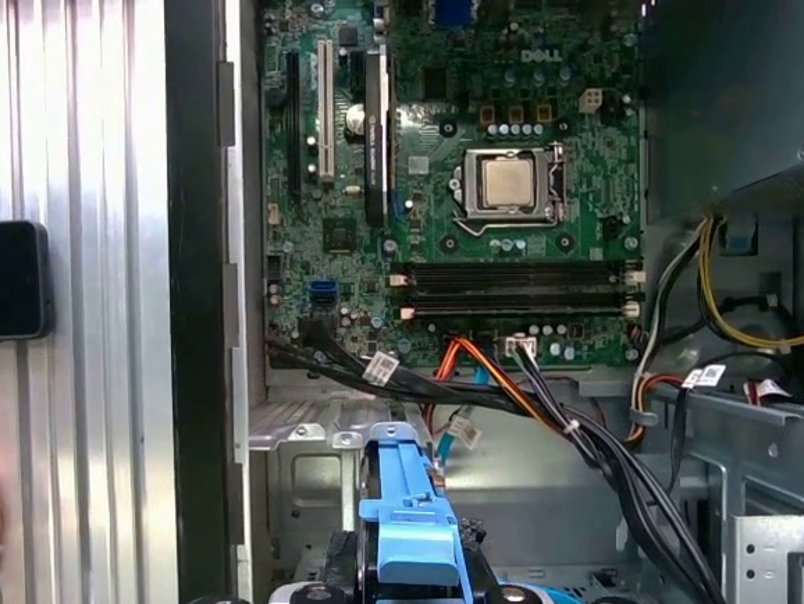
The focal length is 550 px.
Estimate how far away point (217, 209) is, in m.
0.203
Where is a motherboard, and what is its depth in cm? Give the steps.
Position in the image: (452, 139)
Endpoints: (264, 184), (640, 184)
Size in pixels = 640 - 264 = 376 px
Actual size ≈ 24.4 cm
Depth = focal length × actual size / size in pixels = 550 × 24.4 / 376 = 35.7 cm
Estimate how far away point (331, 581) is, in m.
0.119
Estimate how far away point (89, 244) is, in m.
0.375
